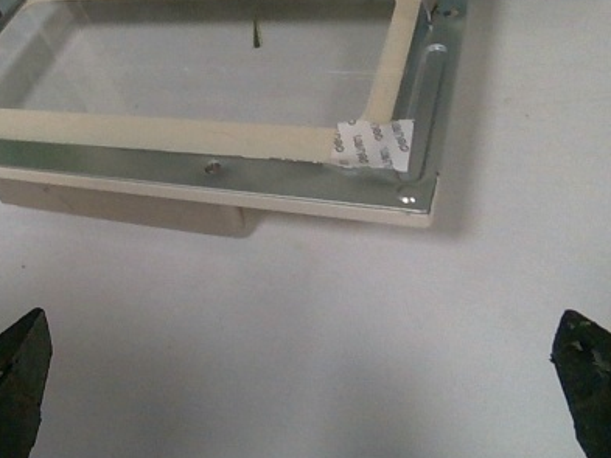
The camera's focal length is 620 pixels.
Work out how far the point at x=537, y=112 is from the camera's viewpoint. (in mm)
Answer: 285 mm
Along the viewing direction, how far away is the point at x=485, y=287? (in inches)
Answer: 9.4 in
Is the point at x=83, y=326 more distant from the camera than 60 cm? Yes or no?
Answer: no
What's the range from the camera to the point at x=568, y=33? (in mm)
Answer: 310 mm
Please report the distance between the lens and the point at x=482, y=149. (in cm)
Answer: 27.8 cm
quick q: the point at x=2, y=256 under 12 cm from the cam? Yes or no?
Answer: no
